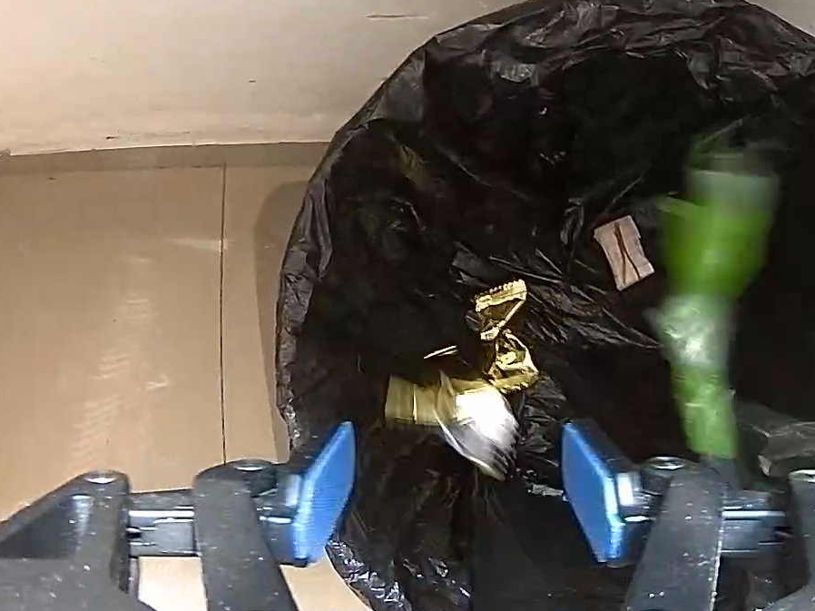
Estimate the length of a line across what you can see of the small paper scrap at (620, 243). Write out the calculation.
Physical size ≈ 4.2 cm
Opposite edges: (611, 222), (638, 282)
Size in pixels = √((638 - 611)² + (282 - 222)²) = 66 px
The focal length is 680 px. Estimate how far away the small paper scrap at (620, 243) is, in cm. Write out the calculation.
Distance = focal length · physical size / size in pixels = 680 · 4.2 / 66 = 43.3 cm
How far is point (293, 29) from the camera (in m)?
0.341
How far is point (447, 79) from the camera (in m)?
0.257
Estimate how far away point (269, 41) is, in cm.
35.4
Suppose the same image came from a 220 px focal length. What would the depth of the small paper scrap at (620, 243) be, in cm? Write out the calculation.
Distance = focal length · physical size / size in pixels = 220 · 4.2 / 66 = 14.0 cm
